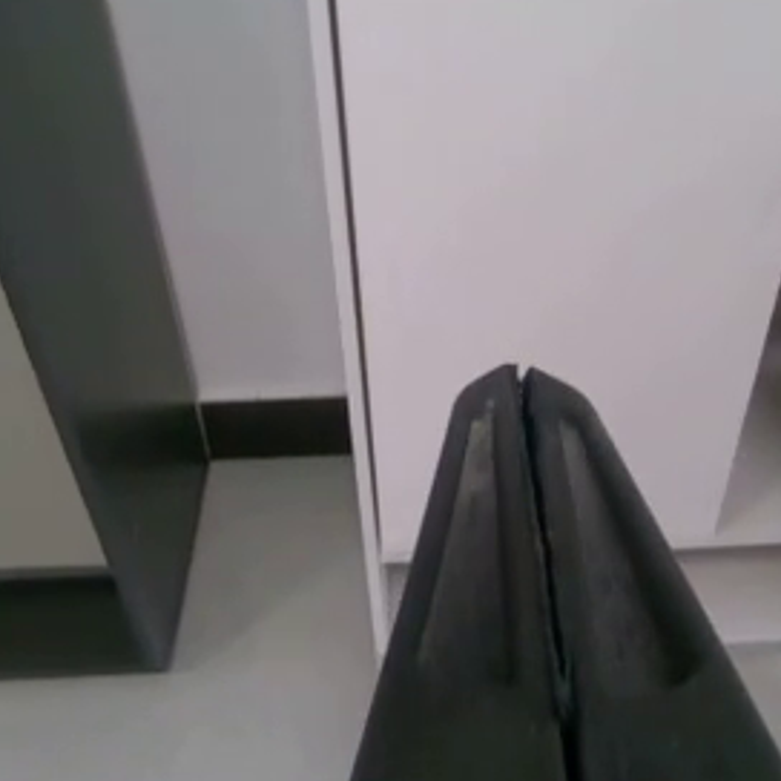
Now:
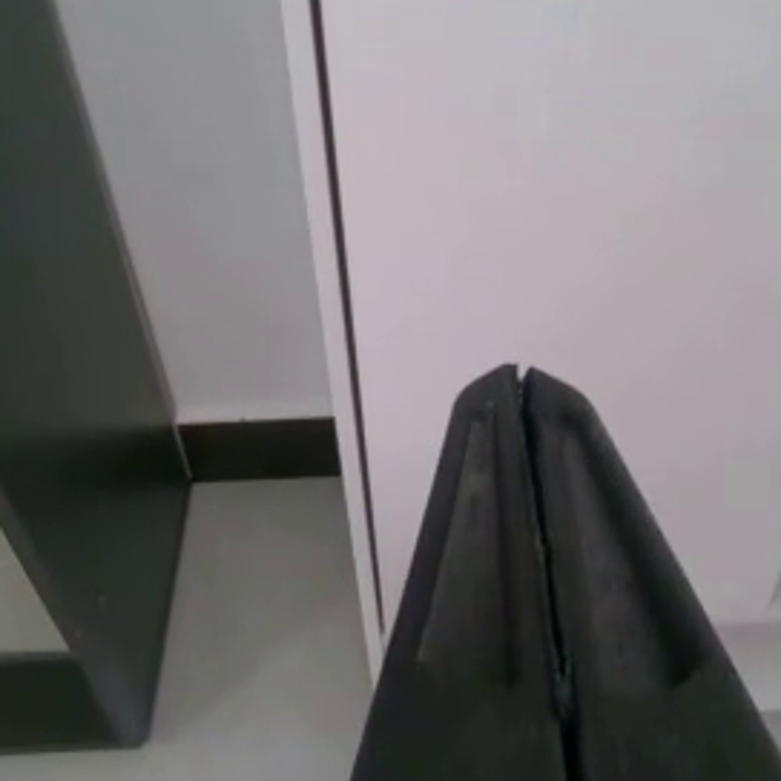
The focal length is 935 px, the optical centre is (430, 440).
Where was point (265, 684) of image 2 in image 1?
[277, 624]
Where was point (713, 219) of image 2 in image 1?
[639, 164]
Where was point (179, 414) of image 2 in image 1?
[201, 394]
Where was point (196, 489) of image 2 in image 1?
[214, 466]
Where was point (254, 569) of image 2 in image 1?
[267, 530]
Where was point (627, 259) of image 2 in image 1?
[573, 198]
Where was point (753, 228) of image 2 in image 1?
[671, 172]
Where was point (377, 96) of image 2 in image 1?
[378, 62]
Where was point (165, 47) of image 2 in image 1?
[201, 66]
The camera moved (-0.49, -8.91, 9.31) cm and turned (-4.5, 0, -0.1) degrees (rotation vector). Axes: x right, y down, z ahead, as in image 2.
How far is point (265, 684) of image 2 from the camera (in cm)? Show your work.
In image 1: (277, 624)
Lens distortion: small
Without the rotation = (277, 624) rotated by (4.5, 0, 0.1) degrees = (279, 548)
Disparity in y = 548 - 684 = -136 px
Pixels from centre = 548 - 440 = 108 px
Depth = (focal length × move down - pixels from centre × move ahead) / disparity = (935 × (-8.91) - 108 × 9.31) / (-136) = (-8330.85 - 1005.48) / (-136) = -9336.33 / (-136) = 68.6 cm
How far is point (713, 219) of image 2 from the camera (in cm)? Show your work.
In image 1: (639, 164)
Lens distortion: small
Without the rotation = (639, 164) rotated by (4.5, 0, 0.1) degrees = (645, 82)
Disparity in y = 82 - 219 = -137 px
Pixels from centre = 82 - 440 = -358 px
Depth = (focal length × move down - pixels from centre × move ahead) / disparity = (935 × (-8.91) - (-358) × 9.31) / (-137) = (-8330.85 - (-3332.98)) / (-137) = -4997.87 / (-137) = 36.5 cm
